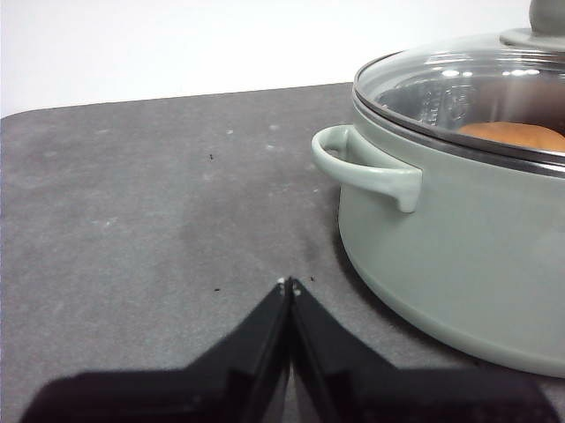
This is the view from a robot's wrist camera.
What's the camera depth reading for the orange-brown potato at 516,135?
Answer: Approx. 302 millimeters.
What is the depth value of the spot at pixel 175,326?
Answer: Approx. 274 millimeters.
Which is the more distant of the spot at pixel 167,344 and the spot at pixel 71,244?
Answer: The spot at pixel 71,244.
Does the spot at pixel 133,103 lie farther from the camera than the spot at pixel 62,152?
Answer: Yes.
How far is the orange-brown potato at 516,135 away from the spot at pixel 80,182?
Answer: Approx. 437 millimeters.
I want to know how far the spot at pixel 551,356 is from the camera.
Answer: Approx. 198 millimeters.
